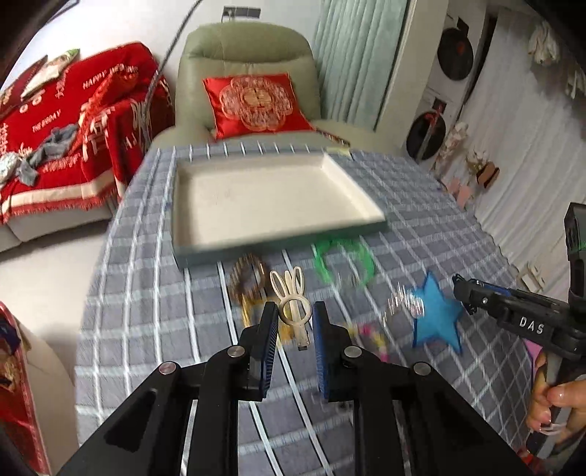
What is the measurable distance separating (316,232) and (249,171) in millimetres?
203

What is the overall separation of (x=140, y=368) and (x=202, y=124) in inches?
40.45

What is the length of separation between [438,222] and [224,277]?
415 millimetres

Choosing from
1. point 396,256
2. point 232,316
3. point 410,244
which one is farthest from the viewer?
point 410,244

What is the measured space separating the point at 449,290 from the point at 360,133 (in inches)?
33.39

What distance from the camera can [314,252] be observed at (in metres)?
0.283

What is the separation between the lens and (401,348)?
0.212 meters

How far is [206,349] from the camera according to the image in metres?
0.182

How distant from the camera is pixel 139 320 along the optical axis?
184 millimetres

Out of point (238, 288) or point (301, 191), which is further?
point (301, 191)

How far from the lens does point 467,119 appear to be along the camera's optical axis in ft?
4.616

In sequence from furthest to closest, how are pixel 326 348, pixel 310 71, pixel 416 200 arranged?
pixel 310 71 → pixel 416 200 → pixel 326 348

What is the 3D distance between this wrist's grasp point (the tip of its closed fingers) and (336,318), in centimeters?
11.2

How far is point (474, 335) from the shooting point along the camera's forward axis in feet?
0.755

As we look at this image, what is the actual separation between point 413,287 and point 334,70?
133.7 centimetres

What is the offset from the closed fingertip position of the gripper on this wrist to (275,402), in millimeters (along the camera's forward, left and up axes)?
(31, 17, -95)

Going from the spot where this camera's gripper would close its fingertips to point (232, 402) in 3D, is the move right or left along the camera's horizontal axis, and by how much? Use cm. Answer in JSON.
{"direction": "left", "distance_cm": 1.8}

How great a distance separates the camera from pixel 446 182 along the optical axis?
75.33 inches

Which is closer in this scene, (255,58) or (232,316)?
(232,316)

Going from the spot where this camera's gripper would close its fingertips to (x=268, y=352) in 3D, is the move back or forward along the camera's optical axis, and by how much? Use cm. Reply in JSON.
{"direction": "back", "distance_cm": 5.1}

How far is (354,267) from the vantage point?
0.279m

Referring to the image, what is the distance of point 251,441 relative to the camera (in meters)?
0.134

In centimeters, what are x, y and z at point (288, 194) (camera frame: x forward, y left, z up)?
(35.4, 1.2, 8.9)

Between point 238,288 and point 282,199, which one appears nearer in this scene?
point 238,288

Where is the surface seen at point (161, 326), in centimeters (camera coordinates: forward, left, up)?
(18.7, 13.3, -7.5)

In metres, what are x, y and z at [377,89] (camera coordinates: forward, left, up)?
(0.876, -0.411, 0.812)

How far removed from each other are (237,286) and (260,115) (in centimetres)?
79.9
